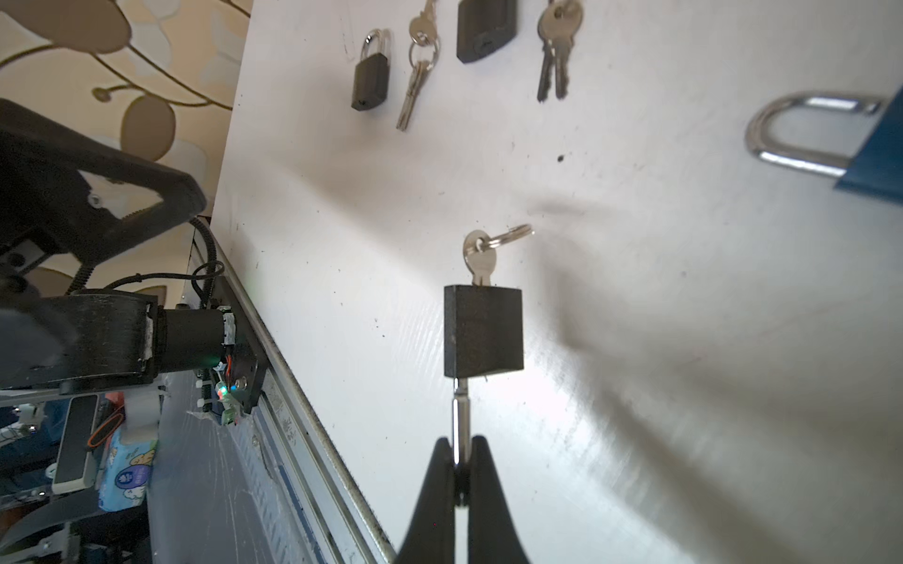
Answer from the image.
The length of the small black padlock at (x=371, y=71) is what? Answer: 6.0cm
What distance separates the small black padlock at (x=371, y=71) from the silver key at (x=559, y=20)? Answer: 13.7cm
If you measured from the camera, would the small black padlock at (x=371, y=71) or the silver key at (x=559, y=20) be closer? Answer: The silver key
